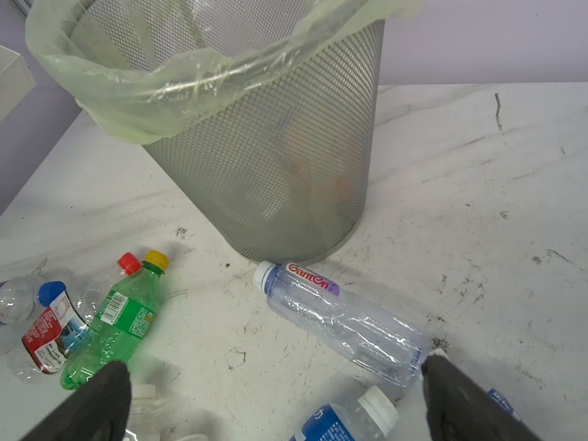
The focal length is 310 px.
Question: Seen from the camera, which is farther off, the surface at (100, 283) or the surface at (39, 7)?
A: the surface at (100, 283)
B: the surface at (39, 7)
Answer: A

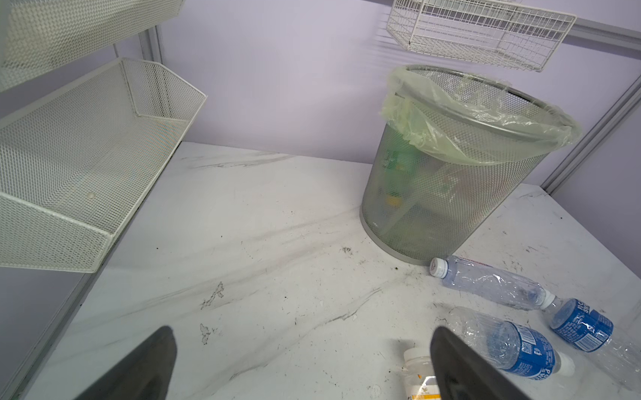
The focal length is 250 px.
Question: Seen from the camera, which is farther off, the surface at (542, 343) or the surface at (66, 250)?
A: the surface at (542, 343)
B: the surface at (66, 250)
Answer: A

